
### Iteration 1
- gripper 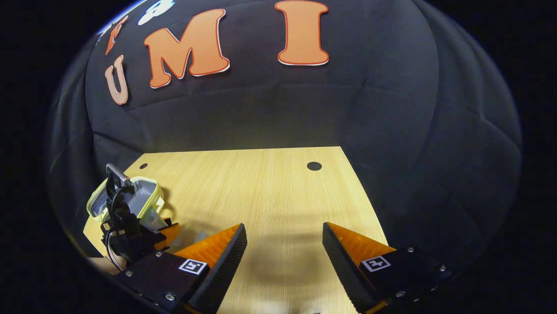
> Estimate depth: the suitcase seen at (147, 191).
17.8 inches
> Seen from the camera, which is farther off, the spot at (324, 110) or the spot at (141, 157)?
the spot at (141, 157)

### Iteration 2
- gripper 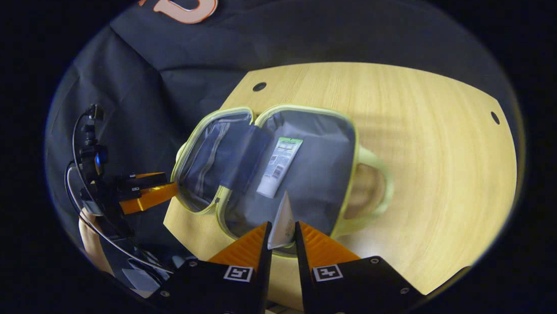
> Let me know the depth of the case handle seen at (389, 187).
9.7 inches
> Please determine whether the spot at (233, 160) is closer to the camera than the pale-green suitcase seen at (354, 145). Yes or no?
no
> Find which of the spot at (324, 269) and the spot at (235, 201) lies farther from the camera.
the spot at (235, 201)
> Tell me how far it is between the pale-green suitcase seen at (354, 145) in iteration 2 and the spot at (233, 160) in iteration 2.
9.1 inches

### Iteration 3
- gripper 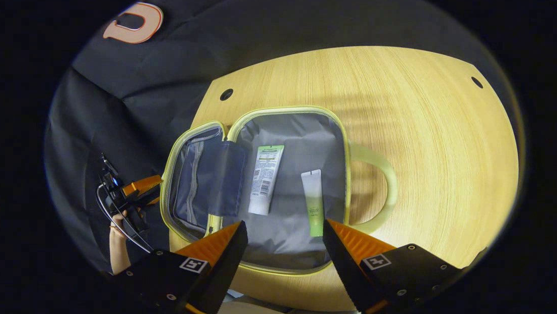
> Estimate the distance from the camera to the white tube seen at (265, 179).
11.4 inches
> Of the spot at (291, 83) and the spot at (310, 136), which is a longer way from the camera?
the spot at (291, 83)

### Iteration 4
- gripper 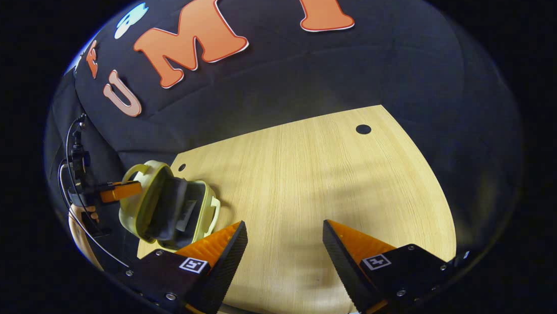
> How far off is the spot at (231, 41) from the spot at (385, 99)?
23.3 inches
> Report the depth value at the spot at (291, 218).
14.7 inches
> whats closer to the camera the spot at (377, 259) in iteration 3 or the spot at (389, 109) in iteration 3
the spot at (377, 259) in iteration 3
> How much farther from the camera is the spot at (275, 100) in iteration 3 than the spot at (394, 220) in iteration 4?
4.7 inches
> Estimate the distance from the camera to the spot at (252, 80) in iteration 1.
18.3 inches
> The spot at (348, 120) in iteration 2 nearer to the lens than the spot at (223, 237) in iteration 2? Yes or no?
yes
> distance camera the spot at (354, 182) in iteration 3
10.1 inches
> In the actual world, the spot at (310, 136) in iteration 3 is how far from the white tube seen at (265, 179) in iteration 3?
4.9 inches
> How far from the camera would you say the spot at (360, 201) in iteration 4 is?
13.3 inches
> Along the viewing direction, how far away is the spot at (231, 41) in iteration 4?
12.9 inches
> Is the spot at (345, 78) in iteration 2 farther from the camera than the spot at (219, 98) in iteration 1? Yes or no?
no
